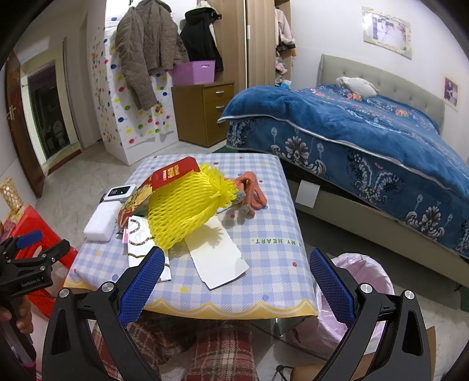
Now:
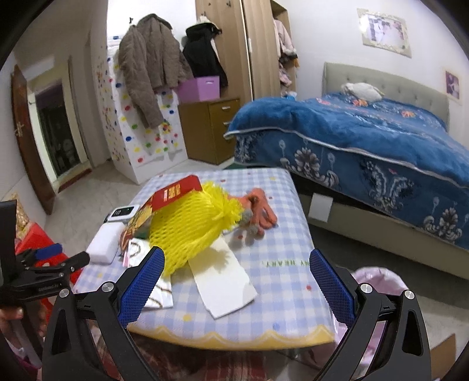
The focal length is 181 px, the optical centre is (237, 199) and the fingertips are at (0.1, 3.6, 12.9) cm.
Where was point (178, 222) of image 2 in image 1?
[177, 200]
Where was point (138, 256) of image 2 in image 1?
[137, 232]
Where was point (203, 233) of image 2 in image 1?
[201, 210]
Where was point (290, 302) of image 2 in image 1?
[277, 277]
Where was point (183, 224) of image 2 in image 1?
[182, 202]
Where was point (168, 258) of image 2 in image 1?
[167, 234]
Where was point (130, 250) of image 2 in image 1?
[130, 227]
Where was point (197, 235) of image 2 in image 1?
[195, 211]
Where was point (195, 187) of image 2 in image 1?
[194, 168]
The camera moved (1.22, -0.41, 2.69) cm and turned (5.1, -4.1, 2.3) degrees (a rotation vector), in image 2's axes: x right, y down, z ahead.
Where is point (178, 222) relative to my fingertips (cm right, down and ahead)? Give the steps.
Match in image 1: (177, 200)
Lens distortion: small
Corrected for the turn = (177, 200) rotated by (-5.1, 4.1, -2.3) degrees = (191, 218)
Parallax in x = 191 − 178 = 13 px
Pixels from centre = 191 − 237 = -46 px
Depth = (focal length × move right − pixels from centre × move ahead) / parallax = (181 × 1.22 − (-46) × 2.69) / 13 = (220.82 − (-123.74)) / 13 = 344.56 / 13 = 26.5 cm
Right of the camera ≈ -8.9 cm
Down from the camera ≈ 3.5 cm
From the fingertips = (right, down, depth) − fingertips = (-8.9, 3.5, 26.5) − (0.1, 3.6, 12.9) = (-9.0, -0.1, 13.6) cm
If I closed now, would that point be between the fingertips? no
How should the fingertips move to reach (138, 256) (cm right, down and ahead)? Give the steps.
Match in image 1: (137, 232)
Lens distortion: too large to triangulate
Depth ≈ 25.6 cm
Right of the camera ≈ -16.3 cm
Down from the camera ≈ 9.3 cm
From the fingertips = (right, down, depth) − fingertips = (-16.3, 9.3, 25.6) − (0.1, 3.6, 12.9) = (-16.4, 5.7, 12.7) cm
If I closed now, would that point be between the fingertips? no
